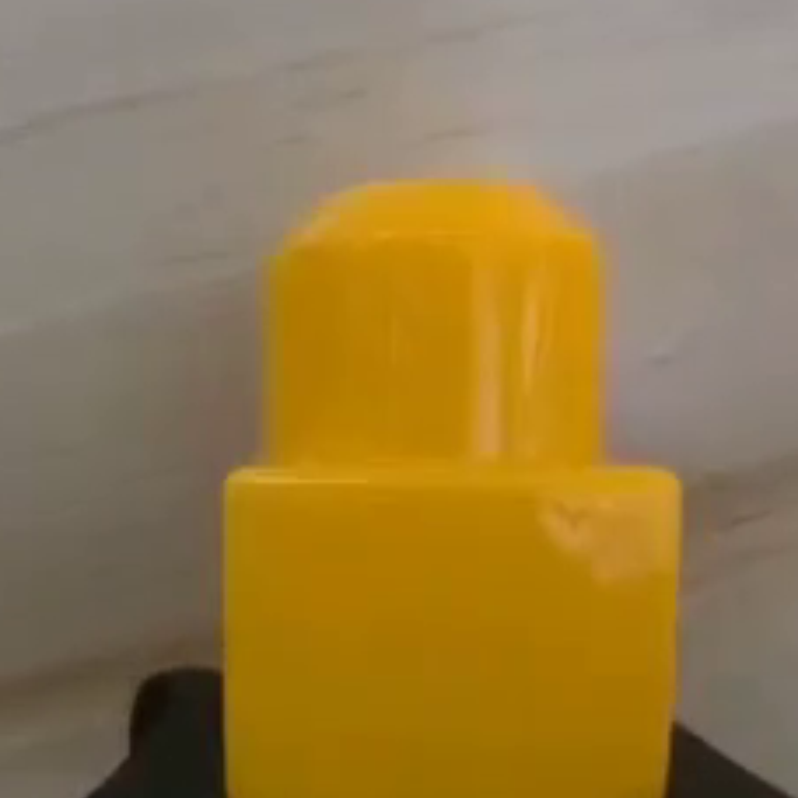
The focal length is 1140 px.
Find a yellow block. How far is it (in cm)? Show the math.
Location: (446, 554)
Edges: (225, 598), (673, 598)
Apparent size = 673 − 225 = 448 px
Actual size ≈ 3.1 cm
Distance from the camera = focal length × actual size ÷ apparent size = 1140 × 3.1 ÷ 448 = 7.9 cm
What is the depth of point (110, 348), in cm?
10.0
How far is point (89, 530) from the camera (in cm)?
10.2
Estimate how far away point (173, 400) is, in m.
0.101
